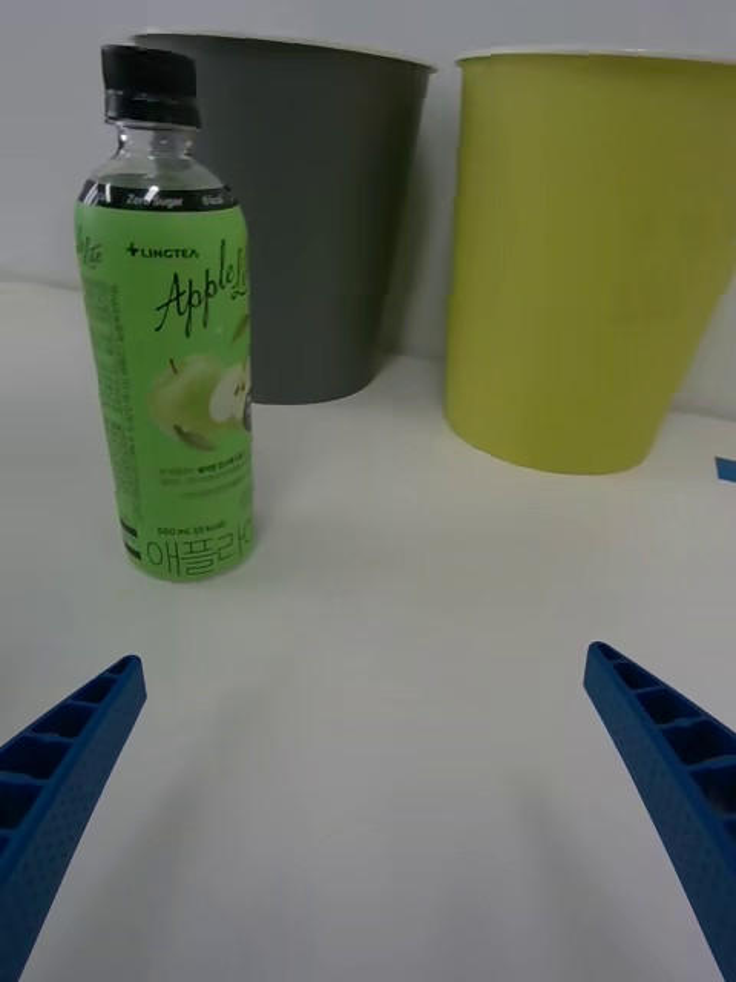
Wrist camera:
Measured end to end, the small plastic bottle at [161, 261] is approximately 204 mm.
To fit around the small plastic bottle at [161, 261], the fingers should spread 59 mm.
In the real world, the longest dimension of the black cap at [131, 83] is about 28 mm.
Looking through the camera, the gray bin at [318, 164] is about 369 mm away.
